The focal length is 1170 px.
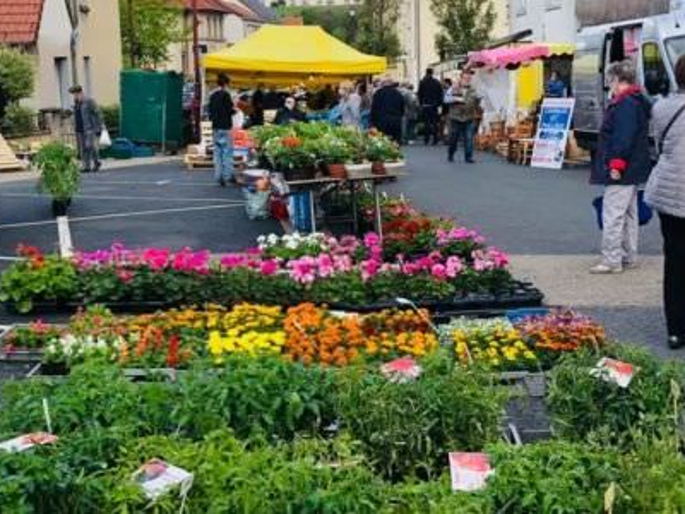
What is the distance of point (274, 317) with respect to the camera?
7586 millimetres

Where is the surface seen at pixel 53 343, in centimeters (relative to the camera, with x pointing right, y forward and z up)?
(-180, 724, -54)

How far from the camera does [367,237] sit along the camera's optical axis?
10.4m

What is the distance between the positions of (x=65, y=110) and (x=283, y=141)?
69.6 feet

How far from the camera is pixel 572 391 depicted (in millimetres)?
4984

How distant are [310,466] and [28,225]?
12450mm

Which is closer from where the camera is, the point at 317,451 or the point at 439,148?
the point at 317,451

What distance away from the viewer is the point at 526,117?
2703 cm

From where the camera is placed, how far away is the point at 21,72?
27874 mm

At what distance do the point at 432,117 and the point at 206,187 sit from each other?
12.4 metres

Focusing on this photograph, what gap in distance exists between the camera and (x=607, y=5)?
31694 millimetres

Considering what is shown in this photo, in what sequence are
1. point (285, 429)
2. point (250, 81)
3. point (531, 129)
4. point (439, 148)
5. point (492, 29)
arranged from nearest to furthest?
point (285, 429)
point (250, 81)
point (531, 129)
point (439, 148)
point (492, 29)

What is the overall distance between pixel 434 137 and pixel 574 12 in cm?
668

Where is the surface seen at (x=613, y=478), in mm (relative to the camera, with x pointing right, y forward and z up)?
(866, 3781, -708)

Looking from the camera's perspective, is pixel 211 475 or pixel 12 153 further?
pixel 12 153

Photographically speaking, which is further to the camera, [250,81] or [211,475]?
[250,81]

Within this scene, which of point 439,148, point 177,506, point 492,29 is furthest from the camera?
point 492,29

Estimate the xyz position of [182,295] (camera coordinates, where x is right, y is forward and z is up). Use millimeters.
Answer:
(-1249, 9106, -301)

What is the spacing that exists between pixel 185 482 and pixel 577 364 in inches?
84.7

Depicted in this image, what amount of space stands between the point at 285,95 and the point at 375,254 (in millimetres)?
21927

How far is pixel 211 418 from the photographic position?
4600 millimetres

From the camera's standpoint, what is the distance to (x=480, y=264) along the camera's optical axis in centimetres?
924

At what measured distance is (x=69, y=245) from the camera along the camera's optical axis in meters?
13.5
